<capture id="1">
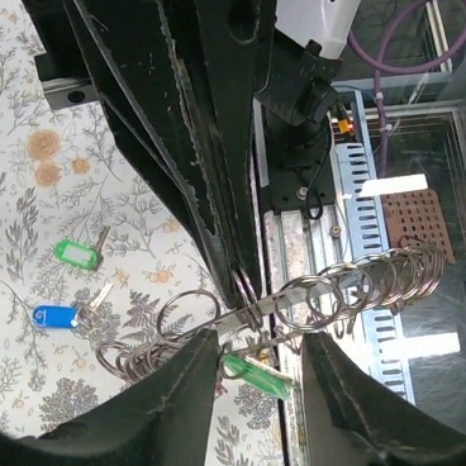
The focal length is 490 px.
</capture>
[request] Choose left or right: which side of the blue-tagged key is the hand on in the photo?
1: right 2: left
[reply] 1: right
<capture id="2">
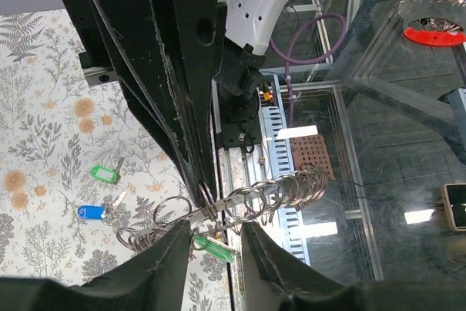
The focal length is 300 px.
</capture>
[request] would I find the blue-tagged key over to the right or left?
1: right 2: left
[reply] 2: left
